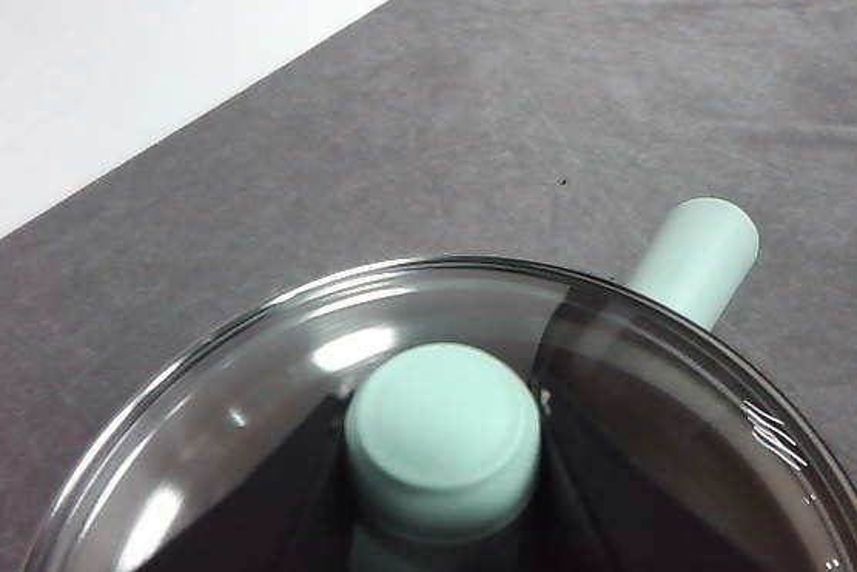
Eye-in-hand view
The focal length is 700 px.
[request] Suppose the lid near (x=675, y=400) gets towed away from the mint-green knob near (x=443, y=443). Which side of the lid near (x=675, y=400) is at the back, left or right?
[reply] Left.
[request] If the lid near (x=675, y=400) were moved slightly leftward in the frame, would it get farther from the mint-green knob near (x=443, y=443) in the image?
[reply] No.
[request] Would the mint-green knob near (x=443, y=443) need a longer hook than the lid near (x=675, y=400) to pull it in to the camera?
[reply] No.
